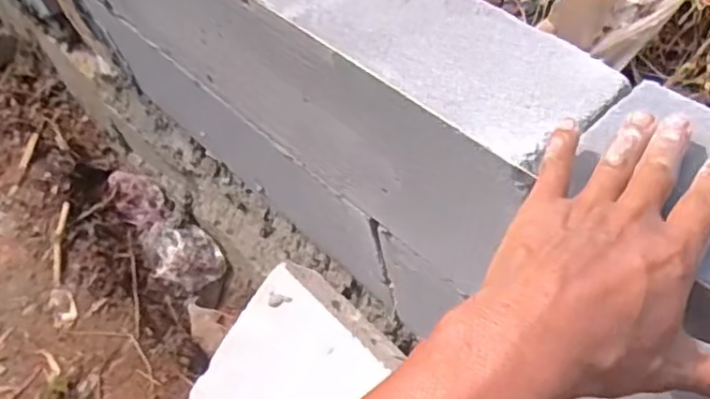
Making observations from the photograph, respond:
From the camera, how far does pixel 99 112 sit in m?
1.246

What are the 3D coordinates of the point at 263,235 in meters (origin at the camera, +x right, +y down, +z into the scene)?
(-0.116, 0.048, 0.896)

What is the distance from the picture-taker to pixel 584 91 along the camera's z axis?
37.6 centimetres

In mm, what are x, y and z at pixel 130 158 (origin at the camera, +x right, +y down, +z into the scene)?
(-392, -73, 1228)

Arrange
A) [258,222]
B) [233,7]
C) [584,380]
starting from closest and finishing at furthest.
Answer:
[584,380], [233,7], [258,222]

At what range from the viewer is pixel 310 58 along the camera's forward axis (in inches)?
18.67

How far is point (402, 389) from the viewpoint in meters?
0.248

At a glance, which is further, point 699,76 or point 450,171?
point 699,76

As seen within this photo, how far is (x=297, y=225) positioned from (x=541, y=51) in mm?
491

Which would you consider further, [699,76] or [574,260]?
[699,76]

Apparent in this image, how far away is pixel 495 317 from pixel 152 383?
66.1cm

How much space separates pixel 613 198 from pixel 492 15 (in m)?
0.188

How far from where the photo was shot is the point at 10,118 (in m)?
1.207

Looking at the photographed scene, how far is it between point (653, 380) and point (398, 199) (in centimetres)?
28.4

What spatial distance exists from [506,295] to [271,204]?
0.630 metres

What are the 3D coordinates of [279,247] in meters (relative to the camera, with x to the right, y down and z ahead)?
(-0.092, 0.062, 0.865)

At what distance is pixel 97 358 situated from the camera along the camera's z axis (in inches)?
33.66

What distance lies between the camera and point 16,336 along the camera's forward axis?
2.951 feet

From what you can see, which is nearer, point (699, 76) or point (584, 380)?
point (584, 380)

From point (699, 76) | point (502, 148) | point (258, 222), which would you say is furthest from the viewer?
point (258, 222)

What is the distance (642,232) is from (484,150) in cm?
11.8

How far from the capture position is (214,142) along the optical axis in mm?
911

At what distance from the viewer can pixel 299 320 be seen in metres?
0.747
